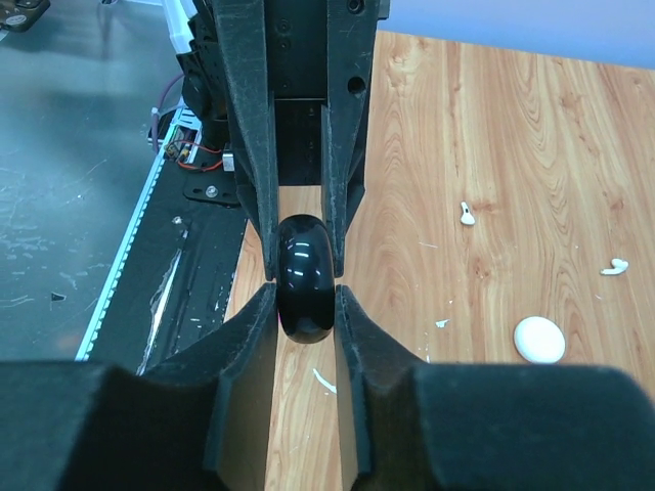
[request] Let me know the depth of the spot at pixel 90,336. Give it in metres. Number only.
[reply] 0.386
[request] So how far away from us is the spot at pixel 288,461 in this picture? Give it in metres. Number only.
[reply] 0.351
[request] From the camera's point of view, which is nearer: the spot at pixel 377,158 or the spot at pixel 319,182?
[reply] spot at pixel 319,182
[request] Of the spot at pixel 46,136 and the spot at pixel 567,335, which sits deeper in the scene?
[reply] spot at pixel 46,136
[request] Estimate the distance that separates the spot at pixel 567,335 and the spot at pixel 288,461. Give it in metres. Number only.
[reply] 0.318
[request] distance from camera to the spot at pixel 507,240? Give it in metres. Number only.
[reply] 0.475
